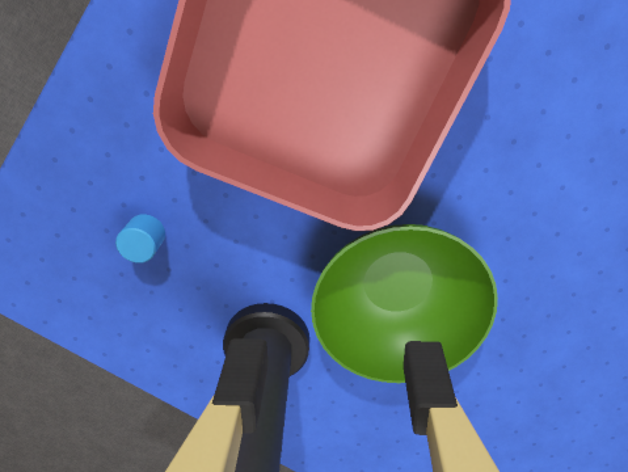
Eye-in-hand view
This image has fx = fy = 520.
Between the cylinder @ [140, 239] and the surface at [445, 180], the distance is 27.9 cm.
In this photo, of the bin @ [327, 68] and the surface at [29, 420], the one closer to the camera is the bin @ [327, 68].
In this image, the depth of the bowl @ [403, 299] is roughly 52.2 cm.
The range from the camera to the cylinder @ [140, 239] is 47.1 cm.
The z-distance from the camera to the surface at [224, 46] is 42.8 cm.
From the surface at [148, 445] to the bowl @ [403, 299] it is 143.7 cm.
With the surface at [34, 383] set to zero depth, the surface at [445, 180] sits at -109.8 cm.
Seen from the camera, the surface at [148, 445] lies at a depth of 166.7 cm.
